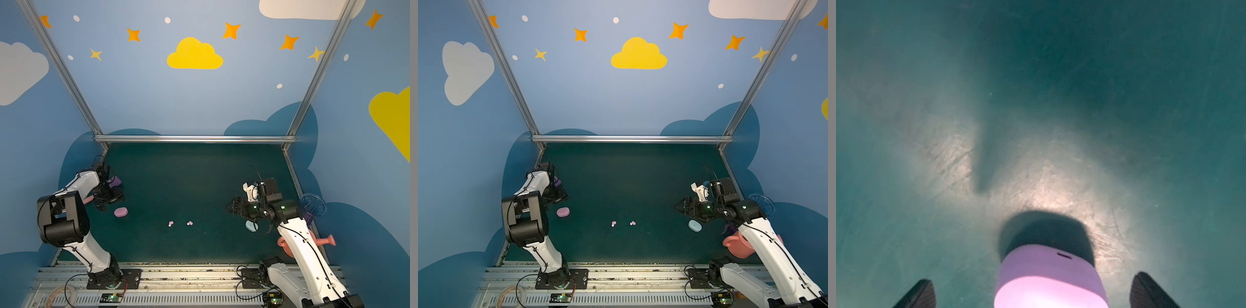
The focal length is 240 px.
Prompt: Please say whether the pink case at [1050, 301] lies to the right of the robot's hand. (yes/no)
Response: yes

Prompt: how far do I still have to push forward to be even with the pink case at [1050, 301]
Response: approx. 0.016 meters

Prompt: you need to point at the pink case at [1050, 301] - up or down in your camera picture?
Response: down

